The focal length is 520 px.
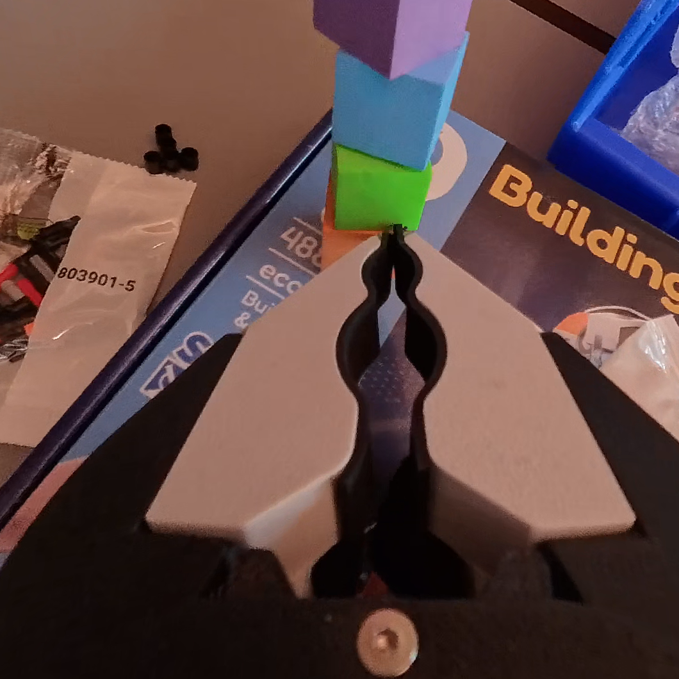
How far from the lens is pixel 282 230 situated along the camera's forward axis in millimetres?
180

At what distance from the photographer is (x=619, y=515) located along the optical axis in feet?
0.211

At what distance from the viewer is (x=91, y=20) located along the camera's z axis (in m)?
0.270

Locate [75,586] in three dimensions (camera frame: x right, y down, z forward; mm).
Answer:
(-28, 27, 64)

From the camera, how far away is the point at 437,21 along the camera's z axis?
0.095m

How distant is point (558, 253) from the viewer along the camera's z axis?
185 mm

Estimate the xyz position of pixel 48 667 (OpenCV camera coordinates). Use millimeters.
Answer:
(-28, 32, 58)

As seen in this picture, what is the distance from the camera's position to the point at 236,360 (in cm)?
9.2

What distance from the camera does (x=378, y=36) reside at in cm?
9.5

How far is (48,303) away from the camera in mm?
213

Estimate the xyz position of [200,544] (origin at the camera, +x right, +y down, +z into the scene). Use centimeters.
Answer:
(-1.6, 2.4, 6.7)

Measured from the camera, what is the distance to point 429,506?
7.8 cm
